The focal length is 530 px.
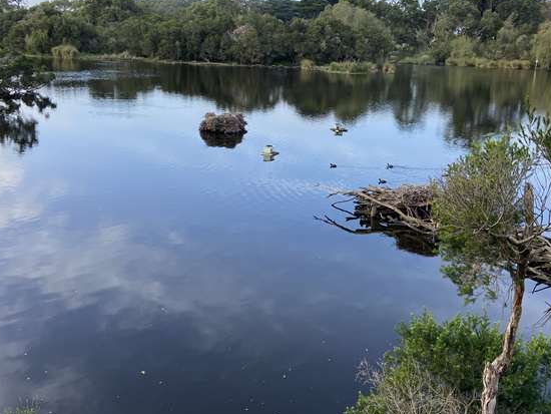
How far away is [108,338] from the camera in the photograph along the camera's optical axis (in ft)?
54.4

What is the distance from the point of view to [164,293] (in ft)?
63.6

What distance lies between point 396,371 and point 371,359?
5129 mm

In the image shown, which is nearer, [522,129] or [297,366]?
[522,129]

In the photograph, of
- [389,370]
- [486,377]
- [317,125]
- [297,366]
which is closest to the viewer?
[486,377]

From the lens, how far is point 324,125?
5236 cm

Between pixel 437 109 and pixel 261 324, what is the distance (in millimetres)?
51698

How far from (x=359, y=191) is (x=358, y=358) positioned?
13871mm

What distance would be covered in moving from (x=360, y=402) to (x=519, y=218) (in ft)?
16.5

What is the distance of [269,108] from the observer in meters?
62.1

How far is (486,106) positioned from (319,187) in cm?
4135

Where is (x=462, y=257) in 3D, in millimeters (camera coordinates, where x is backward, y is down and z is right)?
(-10265, 965, 3636)

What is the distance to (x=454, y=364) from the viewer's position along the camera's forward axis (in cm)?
1055

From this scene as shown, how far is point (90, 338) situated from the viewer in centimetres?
1652

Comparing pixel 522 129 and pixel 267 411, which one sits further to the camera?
pixel 267 411

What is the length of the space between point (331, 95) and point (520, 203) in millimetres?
64590

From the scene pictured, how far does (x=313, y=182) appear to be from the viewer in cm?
3382

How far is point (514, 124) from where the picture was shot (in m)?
51.8

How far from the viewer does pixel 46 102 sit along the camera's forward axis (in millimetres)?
62926

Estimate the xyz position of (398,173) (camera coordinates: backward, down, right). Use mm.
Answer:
(-35356, -2247, 8285)

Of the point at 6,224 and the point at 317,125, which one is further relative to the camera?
the point at 317,125

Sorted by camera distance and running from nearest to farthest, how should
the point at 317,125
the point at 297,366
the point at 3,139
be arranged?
the point at 297,366
the point at 3,139
the point at 317,125

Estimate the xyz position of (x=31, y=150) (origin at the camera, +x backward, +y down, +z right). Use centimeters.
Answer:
(-3978, -423, -1820)
